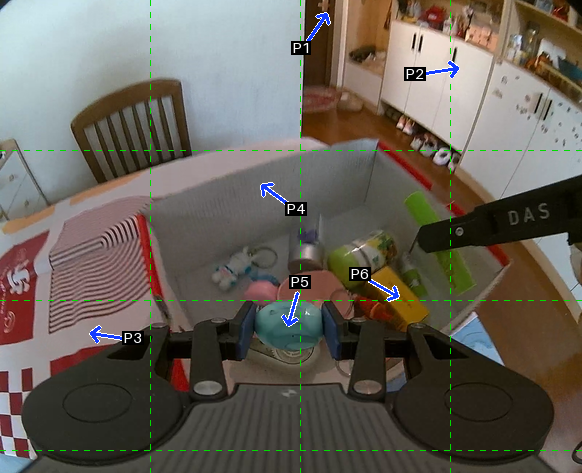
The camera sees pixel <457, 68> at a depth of 1306 mm.
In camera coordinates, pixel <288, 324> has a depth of 137 mm.
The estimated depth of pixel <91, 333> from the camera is 243 mm.
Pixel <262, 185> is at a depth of 277 mm.
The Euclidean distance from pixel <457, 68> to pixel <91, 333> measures 2180 mm.
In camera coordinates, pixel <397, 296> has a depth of 253 mm.
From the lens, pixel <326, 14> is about 2034 mm away.
